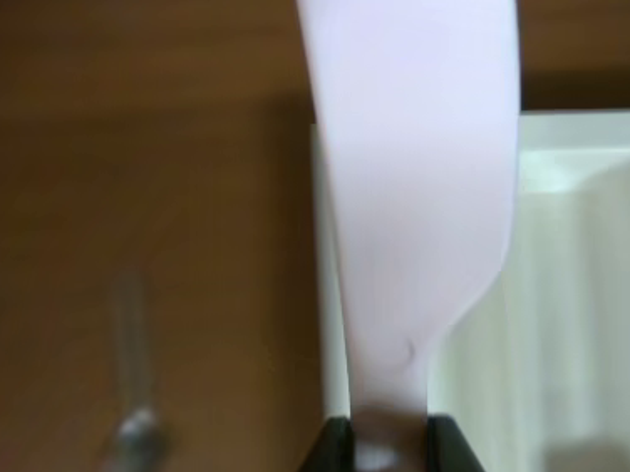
How far off is pixel column 14, row 94 from whoever took this picture? Use cm.
about 35.6cm
what is distance of pixel column 619, row 280 to the camera
Use cm.
about 28.4cm
What is the Euclidean distance between pixel column 471, row 287 and pixel column 585, row 255? Use cm.
about 26.1cm
depth from camera for pixel column 560, row 250
Use cm.
about 30.4cm
Work out how far pixel column 381, row 245 is from pixel column 560, row 250. Use cm.
about 26.1cm
What is the distance between pixel column 619, row 280 and pixel column 14, row 94, measured point to point? Use cm.
about 37.2cm
Pixel column 528, row 384 is further than pixel column 381, row 245 by how much? Use cm.
about 21.5cm
Does pixel column 585, row 255 appear deeper in the image than pixel column 471, row 287? Yes or no?
yes
